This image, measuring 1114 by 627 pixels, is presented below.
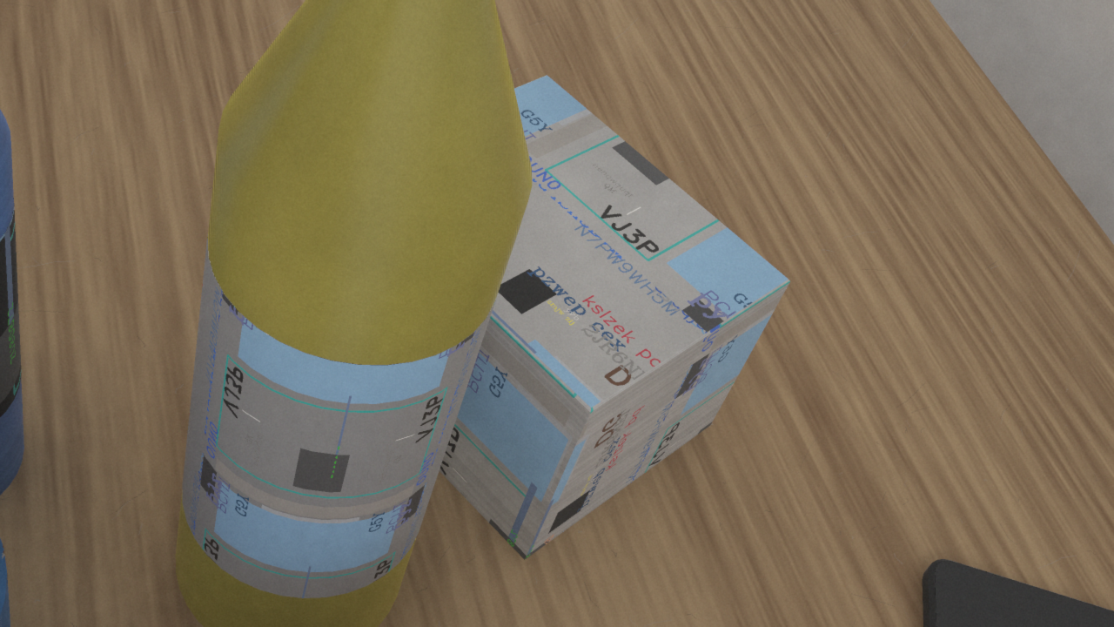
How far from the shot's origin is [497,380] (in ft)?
1.461

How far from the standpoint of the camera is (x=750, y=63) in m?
0.733

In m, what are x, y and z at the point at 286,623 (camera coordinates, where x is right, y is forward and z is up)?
(-0.083, 0.412, -0.095)

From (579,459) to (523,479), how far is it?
2.6 cm

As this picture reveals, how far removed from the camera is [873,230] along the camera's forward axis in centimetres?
66.1

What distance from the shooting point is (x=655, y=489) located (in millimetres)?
516

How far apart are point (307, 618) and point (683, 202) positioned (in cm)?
20.2

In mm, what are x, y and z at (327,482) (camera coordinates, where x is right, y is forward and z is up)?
(-61, 359, -45)

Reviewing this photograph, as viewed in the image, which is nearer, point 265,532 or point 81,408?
point 265,532

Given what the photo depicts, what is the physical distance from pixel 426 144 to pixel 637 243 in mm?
194

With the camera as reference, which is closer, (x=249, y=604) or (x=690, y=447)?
(x=249, y=604)

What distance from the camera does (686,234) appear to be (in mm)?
485

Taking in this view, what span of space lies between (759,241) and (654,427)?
177mm

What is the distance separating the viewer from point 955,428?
58.2cm

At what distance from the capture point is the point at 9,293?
1.269ft

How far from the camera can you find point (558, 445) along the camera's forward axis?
43.6cm

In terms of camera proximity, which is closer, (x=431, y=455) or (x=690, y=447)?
(x=431, y=455)

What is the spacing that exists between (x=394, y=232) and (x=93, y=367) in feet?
0.770

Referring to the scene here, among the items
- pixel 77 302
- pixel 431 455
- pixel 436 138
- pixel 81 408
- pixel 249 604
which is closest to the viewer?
pixel 436 138

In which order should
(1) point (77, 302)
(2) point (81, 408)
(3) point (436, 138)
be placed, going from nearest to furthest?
1. (3) point (436, 138)
2. (2) point (81, 408)
3. (1) point (77, 302)

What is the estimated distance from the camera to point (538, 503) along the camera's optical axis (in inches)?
18.01

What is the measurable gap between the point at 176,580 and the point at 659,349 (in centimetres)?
17.6

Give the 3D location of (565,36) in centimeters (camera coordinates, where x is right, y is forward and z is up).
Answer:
(0.4, 70.5, 14.6)
